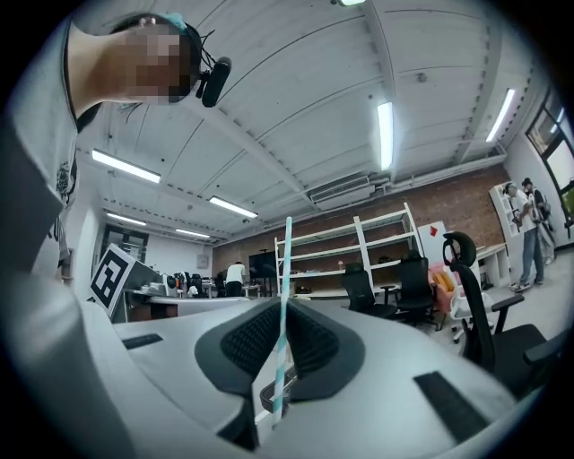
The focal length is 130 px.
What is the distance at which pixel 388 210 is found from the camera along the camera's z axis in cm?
241.8

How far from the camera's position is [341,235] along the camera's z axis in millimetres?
2863

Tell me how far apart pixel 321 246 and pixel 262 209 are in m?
1.705

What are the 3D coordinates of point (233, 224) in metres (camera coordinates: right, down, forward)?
(-1.724, -0.130, 4.244)

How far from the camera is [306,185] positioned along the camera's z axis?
2628mm

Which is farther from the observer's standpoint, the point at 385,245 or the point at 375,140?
the point at 385,245

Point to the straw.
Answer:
(284, 269)

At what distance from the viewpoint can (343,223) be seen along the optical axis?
2945 mm

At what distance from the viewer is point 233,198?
111.00 inches

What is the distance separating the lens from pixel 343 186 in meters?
2.405

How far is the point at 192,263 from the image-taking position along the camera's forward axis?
178.83 inches

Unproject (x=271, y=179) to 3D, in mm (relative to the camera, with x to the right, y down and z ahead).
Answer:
(-277, -895, 2384)

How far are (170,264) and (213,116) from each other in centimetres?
506.8

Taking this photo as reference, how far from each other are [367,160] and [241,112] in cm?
207.4

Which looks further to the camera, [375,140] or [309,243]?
[309,243]

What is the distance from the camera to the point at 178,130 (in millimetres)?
1183

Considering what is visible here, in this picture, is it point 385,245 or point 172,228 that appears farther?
point 172,228

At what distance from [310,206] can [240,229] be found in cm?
261.8
